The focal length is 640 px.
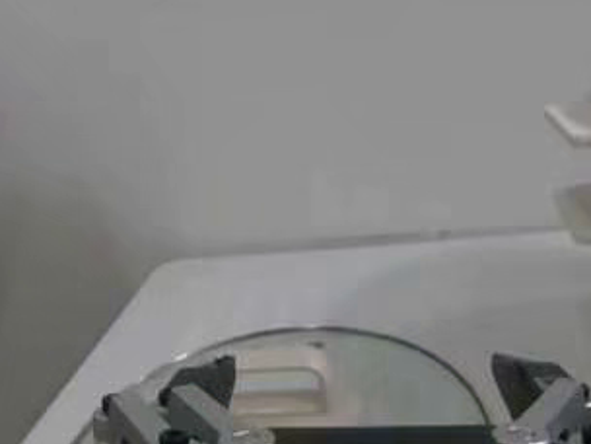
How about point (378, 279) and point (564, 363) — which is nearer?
point (564, 363)

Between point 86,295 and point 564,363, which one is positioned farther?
point 86,295

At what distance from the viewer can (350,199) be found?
70.5 cm

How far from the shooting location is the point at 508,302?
1.802 feet

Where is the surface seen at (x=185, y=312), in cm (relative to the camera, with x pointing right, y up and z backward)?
(-10.3, -8.6, -61.5)

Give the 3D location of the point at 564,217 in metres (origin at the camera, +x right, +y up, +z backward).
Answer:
(0.164, 0.003, -0.379)

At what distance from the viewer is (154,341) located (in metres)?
0.57

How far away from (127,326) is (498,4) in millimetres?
471

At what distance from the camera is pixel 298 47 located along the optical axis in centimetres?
65.2

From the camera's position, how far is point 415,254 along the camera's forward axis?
667 mm

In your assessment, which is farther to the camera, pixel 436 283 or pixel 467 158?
pixel 467 158

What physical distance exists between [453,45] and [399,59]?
5.6 cm

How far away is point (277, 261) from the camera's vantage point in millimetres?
693

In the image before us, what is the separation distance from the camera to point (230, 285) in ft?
2.16

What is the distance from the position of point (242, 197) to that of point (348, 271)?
155 millimetres

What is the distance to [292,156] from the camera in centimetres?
69.6

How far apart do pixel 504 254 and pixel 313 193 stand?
214 millimetres
